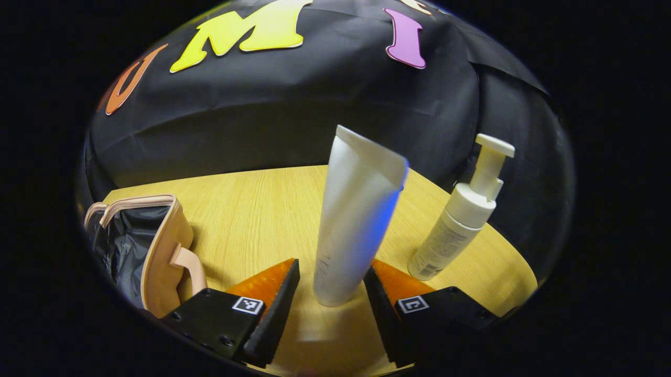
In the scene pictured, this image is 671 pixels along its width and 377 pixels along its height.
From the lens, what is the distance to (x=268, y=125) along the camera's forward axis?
0.31 meters

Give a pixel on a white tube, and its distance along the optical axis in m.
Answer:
[356, 209], 0.069 m

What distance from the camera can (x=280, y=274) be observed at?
105mm

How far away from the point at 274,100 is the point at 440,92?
0.49 m

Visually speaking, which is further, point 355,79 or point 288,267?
point 355,79

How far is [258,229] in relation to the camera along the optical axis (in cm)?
20.0

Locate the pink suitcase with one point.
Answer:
(162, 246)

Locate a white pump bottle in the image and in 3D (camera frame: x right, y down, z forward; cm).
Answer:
[456,225], at (9.4, 3.1, 10.1)

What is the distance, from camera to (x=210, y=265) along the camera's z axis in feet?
0.44

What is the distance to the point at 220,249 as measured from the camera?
15.9cm

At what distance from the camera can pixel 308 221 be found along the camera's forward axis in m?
0.22

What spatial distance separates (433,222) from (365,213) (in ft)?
0.74

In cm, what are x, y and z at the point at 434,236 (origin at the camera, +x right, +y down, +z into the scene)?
(9.0, 4.8, 12.5)

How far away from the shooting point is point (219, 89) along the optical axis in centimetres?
21.7

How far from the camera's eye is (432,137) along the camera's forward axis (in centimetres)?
44.5

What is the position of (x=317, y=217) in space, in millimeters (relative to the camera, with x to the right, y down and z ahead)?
(-24, 44, 232)

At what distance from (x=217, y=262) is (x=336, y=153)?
0.19 m

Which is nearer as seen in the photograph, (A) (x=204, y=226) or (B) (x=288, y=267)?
(B) (x=288, y=267)

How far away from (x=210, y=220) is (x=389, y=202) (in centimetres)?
25.8

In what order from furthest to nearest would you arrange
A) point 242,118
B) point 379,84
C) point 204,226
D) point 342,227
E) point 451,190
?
point 451,190, point 379,84, point 242,118, point 204,226, point 342,227
